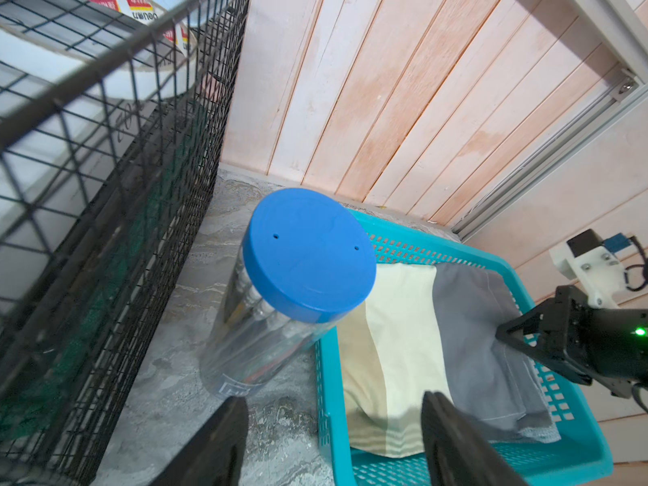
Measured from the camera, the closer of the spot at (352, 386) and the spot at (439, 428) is the spot at (439, 428).
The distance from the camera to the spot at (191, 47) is 150 mm.
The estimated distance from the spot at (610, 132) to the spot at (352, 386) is 568 mm.
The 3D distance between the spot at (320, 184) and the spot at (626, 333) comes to 428 mm.
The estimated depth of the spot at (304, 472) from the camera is 249 mm.
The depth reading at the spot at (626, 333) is 206 mm.
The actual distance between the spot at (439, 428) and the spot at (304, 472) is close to 232 mm.
